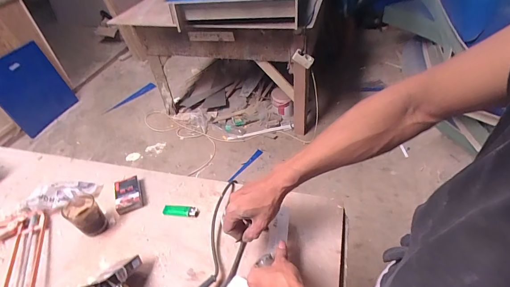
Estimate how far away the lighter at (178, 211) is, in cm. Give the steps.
Opposite edges: (163, 209), (199, 212)
Real span ≈ 8.5 cm
Apparent span = √((199 − 163)² + (212 − 209)²) = 36 px
Focal length ≈ 290 px
Distance from the camera = focal length × real span / apparent span = 290 × 8.5 / 36 = 68.5 cm
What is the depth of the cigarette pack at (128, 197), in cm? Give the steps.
Opposite edges: (124, 178), (130, 211)
Real span ≈ 8.2 cm
Apparent span = √((130 − 124)² + (211 − 178)²) = 34 px
Distance from the camera = focal length × real span / apparent span = 290 × 8.2 / 34 = 69.9 cm
